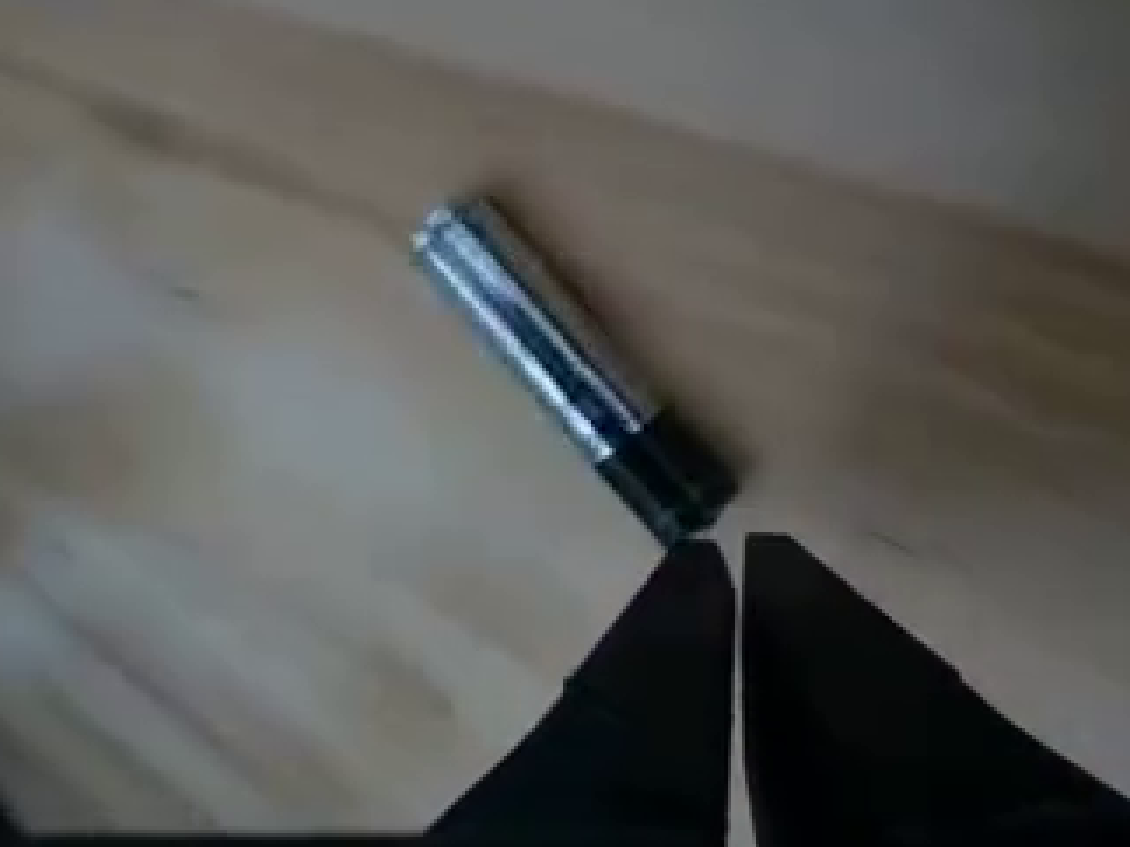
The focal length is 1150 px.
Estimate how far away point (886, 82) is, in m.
0.088
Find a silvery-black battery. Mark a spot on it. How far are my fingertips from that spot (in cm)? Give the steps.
Where the fingertips would meet: at (711, 579), depth ≈ 10.9 cm
Silvery-black battery: at (655, 463), depth ≈ 12.0 cm
Ahead = object depth − fingertip depth = 12.0 − 10.9 = 1.1 cm
Right of the fingertips ≈ -0.5 cm
Down from the fingertips ≈ -1.0 cm
Straight-line distance = √(ahead² + right² + down²) = √(1.1² + (-0.5)² + (-1.0)²) = 1.6 cm
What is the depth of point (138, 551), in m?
0.253
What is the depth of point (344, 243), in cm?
14.4
